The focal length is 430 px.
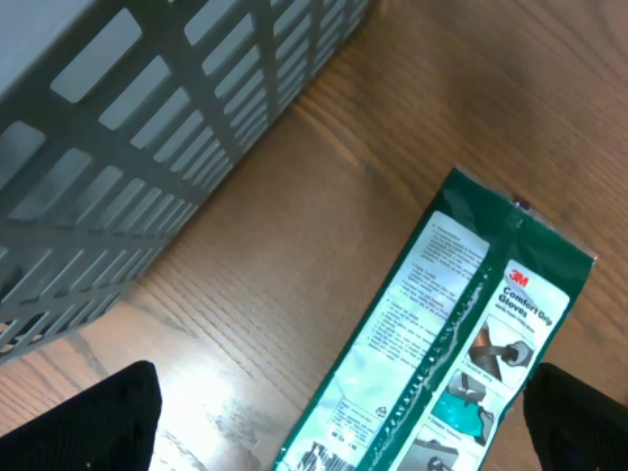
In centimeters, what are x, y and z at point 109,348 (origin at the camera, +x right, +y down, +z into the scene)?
(-15.6, 8.7, 33.4)

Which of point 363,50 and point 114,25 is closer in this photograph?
point 114,25

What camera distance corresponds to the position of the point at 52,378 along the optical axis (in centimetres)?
33.2

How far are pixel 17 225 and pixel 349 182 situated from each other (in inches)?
9.74

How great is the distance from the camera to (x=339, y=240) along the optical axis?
13.37 inches

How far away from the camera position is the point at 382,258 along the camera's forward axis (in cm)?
33.8

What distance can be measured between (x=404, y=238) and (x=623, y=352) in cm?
20.1

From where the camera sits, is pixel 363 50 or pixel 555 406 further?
pixel 363 50

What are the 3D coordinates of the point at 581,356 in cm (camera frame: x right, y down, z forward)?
(21.6, 9.8, 32.8)

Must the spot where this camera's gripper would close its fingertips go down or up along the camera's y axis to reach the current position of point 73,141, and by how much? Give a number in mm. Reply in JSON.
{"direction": "up", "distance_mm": 60}

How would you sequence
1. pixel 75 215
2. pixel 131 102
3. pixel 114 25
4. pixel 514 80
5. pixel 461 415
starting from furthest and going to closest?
pixel 514 80, pixel 461 415, pixel 75 215, pixel 131 102, pixel 114 25

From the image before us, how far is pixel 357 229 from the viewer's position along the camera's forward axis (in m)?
0.340

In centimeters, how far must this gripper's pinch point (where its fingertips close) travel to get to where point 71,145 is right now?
9.8

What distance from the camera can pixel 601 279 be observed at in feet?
1.094

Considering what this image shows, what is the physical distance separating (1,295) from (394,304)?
0.809 feet

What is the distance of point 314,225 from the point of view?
0.341 meters

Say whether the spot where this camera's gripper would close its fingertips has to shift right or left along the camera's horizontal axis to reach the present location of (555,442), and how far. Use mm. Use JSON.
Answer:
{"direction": "right", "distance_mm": 43}

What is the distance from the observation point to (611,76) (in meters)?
0.351

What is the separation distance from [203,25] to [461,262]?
261mm

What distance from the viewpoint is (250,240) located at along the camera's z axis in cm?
34.1

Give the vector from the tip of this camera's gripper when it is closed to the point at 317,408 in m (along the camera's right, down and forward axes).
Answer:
(-0.002, 0.096, 0.224)

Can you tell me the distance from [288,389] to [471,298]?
0.519 feet

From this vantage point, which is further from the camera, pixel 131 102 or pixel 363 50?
pixel 363 50

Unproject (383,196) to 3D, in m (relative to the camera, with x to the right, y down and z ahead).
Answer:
(0.057, -0.031, 0.343)

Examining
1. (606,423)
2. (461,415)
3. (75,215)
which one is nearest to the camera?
(606,423)

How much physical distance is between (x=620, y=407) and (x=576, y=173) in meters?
0.333

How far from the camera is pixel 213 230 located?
342 mm
